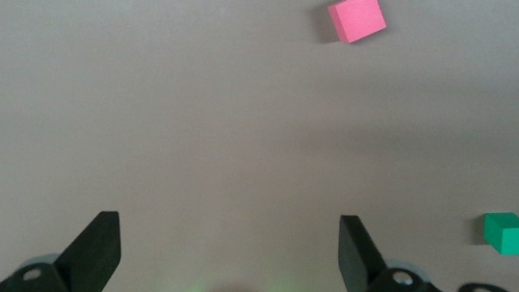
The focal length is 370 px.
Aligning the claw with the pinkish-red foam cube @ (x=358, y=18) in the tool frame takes 0.163m to the right and 0.139m up.
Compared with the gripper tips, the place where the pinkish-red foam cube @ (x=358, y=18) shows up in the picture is higher.
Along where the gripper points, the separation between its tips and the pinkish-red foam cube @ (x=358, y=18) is 0.393m.
